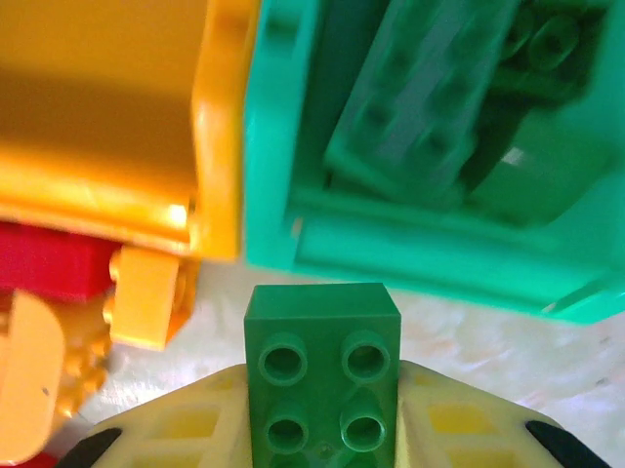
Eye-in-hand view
- Suppose a toy car drives from the orange-yellow bin at pixel [117, 117] straight to the photo's left side. Does it have to cross the middle of the photo?
- No
- Imagine arms parked at each side of the frame. Which arm, right or left, would need to stretch less to reach the orange-yellow bin at pixel [117, 117]?
- Left
